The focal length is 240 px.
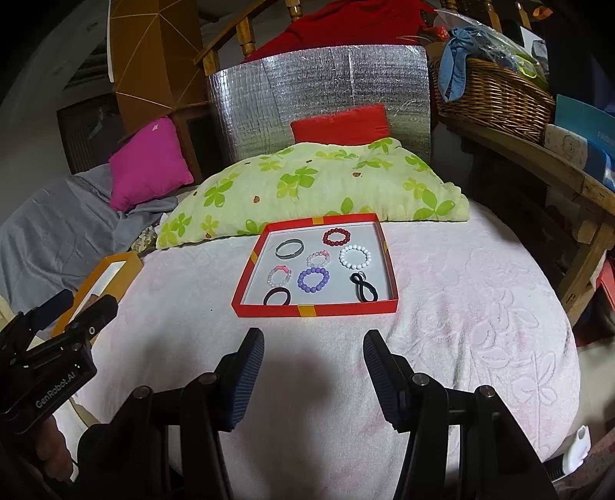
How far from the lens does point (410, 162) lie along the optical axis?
0.621 metres

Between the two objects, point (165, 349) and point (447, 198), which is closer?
point (165, 349)

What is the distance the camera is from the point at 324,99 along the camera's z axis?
0.832 m

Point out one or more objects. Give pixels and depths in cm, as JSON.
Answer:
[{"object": "red tray", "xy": [315, 310], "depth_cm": 35.4}]

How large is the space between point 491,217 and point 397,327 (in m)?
0.499

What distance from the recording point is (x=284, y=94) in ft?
2.741

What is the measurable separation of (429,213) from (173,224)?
71.6cm

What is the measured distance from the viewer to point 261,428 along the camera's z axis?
245 mm

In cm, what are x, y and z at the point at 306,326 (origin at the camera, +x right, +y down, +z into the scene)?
(-0.8, 8.4, 35.7)

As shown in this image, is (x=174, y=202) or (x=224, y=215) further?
(x=174, y=202)

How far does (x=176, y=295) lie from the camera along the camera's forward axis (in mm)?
462

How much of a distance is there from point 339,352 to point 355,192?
369 millimetres

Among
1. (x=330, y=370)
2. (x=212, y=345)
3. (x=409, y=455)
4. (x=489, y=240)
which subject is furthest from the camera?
(x=489, y=240)

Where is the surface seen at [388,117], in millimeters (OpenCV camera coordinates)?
(336, -669, 832)

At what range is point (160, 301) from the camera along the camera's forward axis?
455 mm

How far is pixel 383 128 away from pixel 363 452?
1048mm

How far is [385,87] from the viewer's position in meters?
0.740

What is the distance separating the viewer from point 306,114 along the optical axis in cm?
89.4
